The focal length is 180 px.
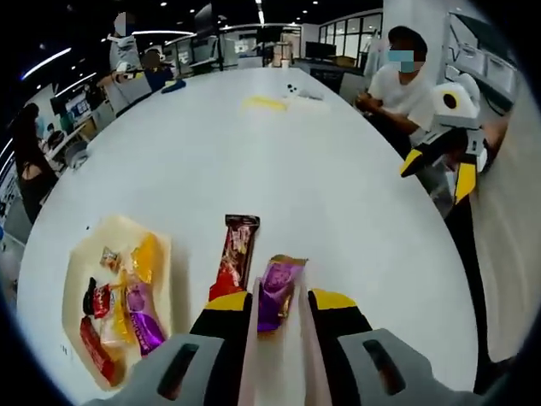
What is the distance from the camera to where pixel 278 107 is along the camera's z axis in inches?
17.91

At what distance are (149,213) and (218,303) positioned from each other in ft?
0.634

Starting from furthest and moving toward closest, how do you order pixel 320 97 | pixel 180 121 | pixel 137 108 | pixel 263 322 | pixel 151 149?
pixel 137 108, pixel 320 97, pixel 180 121, pixel 151 149, pixel 263 322

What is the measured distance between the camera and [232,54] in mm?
3909

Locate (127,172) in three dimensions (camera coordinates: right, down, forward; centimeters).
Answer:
(-29.7, -6.6, 28.7)

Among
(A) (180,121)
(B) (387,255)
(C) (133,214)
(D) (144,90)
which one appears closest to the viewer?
(B) (387,255)

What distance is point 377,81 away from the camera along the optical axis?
0.735 metres

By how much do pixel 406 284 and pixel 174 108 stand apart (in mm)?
787

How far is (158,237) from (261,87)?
0.714 metres

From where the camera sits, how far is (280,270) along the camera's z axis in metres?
0.147

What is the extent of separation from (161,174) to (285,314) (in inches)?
11.07

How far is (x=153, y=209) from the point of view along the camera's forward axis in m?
0.218

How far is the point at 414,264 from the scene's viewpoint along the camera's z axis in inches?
6.05

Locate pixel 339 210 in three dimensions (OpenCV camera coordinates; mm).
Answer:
(85, 9, 210)

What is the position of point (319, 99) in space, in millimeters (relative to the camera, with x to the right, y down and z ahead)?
(161, -350, 524)

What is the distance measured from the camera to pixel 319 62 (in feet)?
7.363

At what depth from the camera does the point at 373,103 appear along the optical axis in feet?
2.386

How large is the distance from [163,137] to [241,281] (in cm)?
40.3

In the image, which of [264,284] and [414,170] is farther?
[414,170]

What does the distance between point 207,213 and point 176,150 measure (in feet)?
0.633

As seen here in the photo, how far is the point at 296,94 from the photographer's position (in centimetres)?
50.1

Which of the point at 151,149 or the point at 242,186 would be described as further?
the point at 151,149

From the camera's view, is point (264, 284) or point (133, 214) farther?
point (133, 214)
